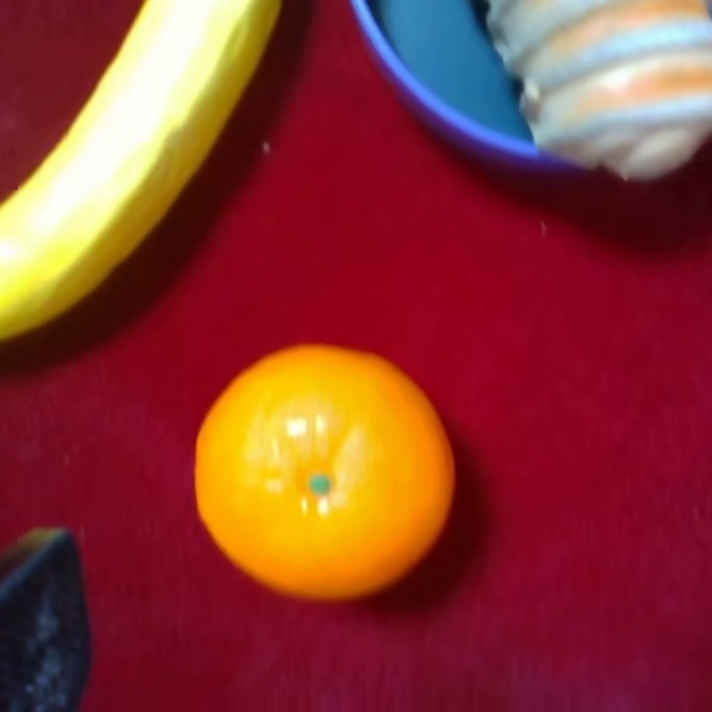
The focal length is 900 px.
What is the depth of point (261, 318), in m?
0.30
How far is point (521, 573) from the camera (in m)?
0.31
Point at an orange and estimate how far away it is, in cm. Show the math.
Location: (327, 459)
Edges: (196, 472), (453, 472)
Span in pixels = 453 − 196 = 257 px
Real span ≈ 7.2 cm
Distance = focal length × real span / span in pixels = 900 × 7.2 / 257 = 25.2 cm
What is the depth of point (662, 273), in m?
0.31
